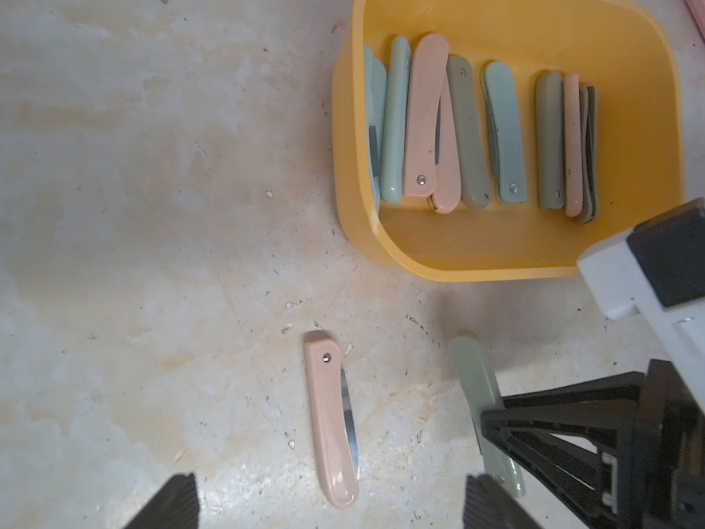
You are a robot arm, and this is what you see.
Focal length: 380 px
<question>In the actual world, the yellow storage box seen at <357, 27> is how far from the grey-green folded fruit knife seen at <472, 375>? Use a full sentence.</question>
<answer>The 3D distance between the yellow storage box and the grey-green folded fruit knife seen at <472, 375> comes to 0.20 m.</answer>
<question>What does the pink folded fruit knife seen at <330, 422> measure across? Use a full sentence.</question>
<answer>The pink folded fruit knife seen at <330, 422> is roughly 0.03 m across.</answer>
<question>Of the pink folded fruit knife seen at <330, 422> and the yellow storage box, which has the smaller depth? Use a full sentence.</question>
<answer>Of the pink folded fruit knife seen at <330, 422> and the yellow storage box, the camera is closer to the yellow storage box.</answer>
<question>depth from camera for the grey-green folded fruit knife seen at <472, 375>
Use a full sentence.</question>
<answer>The z-distance from the camera to the grey-green folded fruit knife seen at <472, 375> is 0.24 m.</answer>
